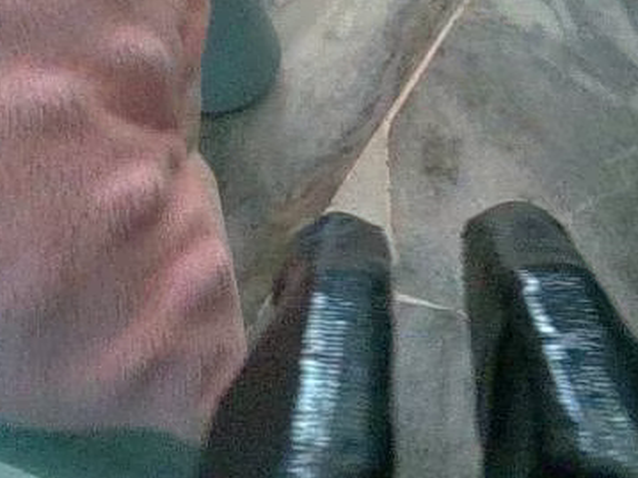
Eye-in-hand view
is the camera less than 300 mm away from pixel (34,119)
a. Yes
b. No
a

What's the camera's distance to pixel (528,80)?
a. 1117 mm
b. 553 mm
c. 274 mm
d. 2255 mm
b

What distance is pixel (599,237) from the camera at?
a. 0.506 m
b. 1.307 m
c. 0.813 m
a

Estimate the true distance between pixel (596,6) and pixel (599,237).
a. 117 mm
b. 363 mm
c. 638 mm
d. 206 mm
d

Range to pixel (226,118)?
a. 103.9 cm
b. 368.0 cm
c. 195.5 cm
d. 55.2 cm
d

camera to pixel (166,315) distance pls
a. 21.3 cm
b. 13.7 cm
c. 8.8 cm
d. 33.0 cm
b

